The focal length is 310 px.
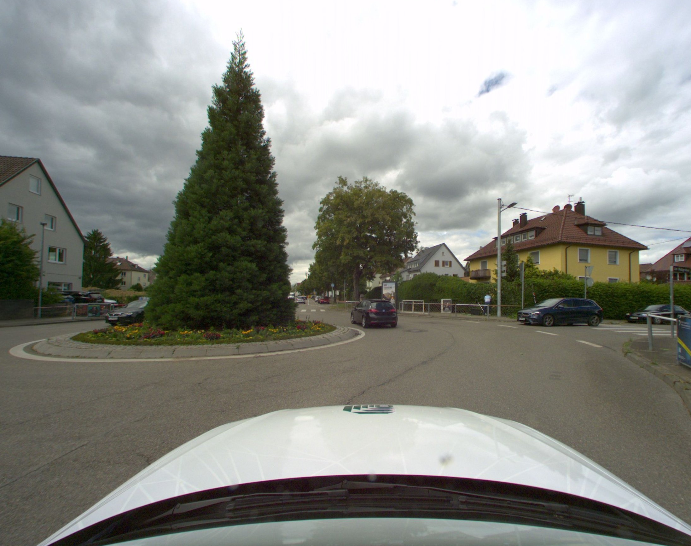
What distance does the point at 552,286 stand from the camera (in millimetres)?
21081

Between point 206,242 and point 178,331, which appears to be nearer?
point 178,331

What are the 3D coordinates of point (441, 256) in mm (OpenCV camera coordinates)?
(19983, -3259, 62157)

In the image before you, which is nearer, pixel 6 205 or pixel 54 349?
pixel 54 349

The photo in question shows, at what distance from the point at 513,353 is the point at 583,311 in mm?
11118

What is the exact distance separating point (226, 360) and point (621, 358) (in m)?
9.56

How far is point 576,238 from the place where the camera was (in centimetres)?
2874

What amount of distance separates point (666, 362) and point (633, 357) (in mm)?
692

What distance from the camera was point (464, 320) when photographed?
63.3 feet

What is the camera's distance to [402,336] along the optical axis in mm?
11536

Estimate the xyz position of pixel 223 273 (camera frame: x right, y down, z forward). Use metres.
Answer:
(-4.28, 0.04, 11.09)

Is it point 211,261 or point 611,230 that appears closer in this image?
point 211,261

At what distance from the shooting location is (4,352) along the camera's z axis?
8859 millimetres

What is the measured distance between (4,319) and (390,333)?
20380 mm

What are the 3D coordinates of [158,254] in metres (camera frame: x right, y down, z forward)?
(-6.92, -0.63, 11.85)

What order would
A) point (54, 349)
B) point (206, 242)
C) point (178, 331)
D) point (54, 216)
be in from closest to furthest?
point (54, 349) → point (178, 331) → point (206, 242) → point (54, 216)

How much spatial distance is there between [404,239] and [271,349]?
31.9 meters

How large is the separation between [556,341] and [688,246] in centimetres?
5489

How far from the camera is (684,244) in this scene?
43.1 meters

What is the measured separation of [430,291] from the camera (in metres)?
25.4

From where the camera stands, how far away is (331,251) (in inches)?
1360

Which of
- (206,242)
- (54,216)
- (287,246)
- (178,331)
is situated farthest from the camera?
(54,216)

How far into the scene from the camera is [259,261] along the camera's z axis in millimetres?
12464
